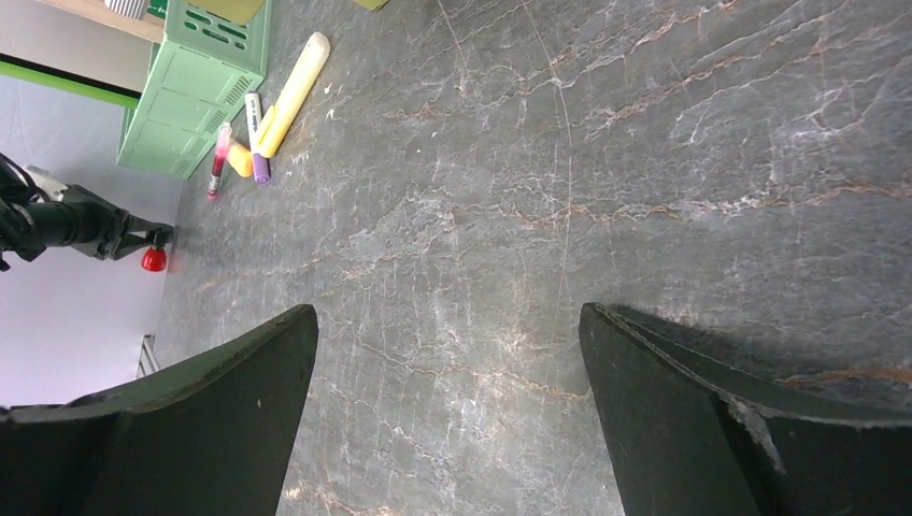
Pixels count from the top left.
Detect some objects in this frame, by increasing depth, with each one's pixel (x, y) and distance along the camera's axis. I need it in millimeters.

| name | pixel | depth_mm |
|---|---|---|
| yellow object | [278, 119] | 382 |
| yellow object | [239, 157] | 439 |
| green plastic crate | [202, 70] | 451 |
| white and purple marker | [253, 101] | 457 |
| red marker | [222, 147] | 462 |

